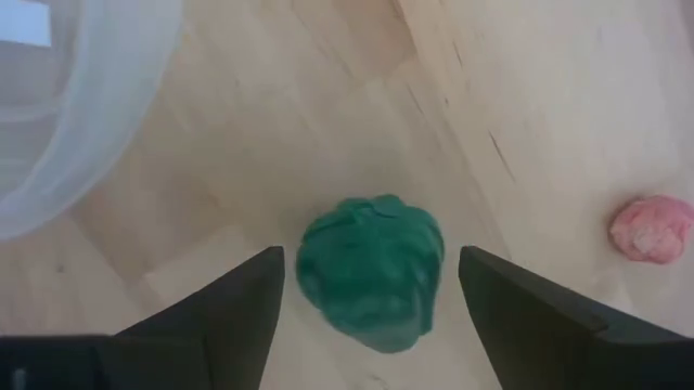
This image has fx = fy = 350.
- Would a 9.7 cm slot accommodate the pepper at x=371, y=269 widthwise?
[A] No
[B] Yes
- B
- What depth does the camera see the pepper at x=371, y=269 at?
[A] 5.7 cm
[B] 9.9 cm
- B
